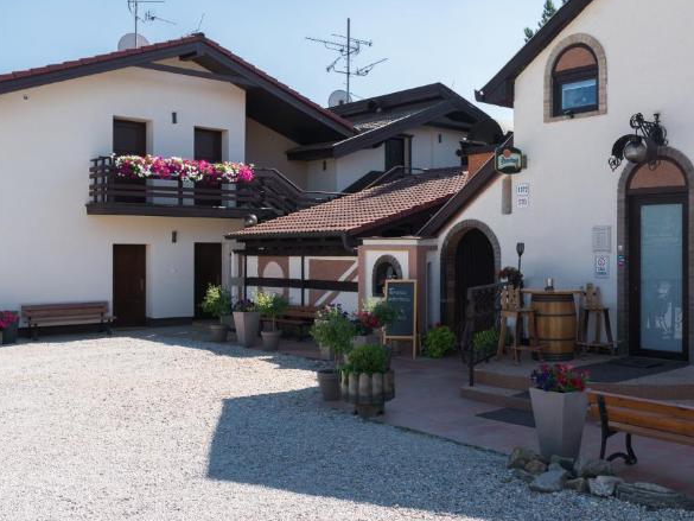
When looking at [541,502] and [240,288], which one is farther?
[240,288]

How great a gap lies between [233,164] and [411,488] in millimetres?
14231

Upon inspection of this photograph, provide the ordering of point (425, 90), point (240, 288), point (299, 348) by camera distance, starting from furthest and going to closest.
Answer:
point (425, 90) > point (240, 288) > point (299, 348)

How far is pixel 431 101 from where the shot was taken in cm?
2284

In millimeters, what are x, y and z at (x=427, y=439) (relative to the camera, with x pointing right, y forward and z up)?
(821, 8035, -1808)

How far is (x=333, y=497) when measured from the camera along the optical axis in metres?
6.31

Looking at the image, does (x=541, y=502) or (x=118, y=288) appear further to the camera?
(x=118, y=288)

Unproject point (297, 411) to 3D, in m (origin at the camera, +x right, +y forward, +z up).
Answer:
(-0.57, 9.64, -1.79)

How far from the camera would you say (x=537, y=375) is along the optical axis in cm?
697

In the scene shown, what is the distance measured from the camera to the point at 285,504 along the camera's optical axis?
20.2 ft

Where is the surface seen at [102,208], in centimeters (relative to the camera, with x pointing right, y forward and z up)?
(-523, 1801, 114)

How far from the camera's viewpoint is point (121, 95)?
19.2 meters

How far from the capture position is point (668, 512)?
555cm

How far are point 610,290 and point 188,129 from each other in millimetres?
12424

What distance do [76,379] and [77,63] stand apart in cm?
823

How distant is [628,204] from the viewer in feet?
35.4

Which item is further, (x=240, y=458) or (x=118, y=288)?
(x=118, y=288)

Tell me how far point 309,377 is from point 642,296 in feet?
16.5

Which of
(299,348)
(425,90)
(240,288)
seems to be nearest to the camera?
(299,348)

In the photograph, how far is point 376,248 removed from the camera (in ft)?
47.4

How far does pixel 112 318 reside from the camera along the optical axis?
744 inches

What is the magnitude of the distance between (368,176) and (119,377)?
11.0 m

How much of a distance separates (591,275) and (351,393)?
167 inches
